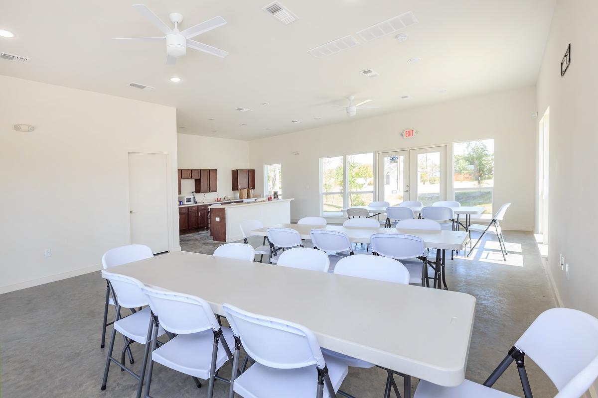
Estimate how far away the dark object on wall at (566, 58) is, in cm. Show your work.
Edge pixels: (571, 45), (560, 73)
Actual span ~ 28.7 cm
Span in pixels = sqrt((571 - 560)**2 + (73 - 45)**2) = 30 px
Focal length ~ 280 px
Distance from the camera = focal length * actual span / span in pixels = 280 * 28.7 / 30 = 267.9 cm
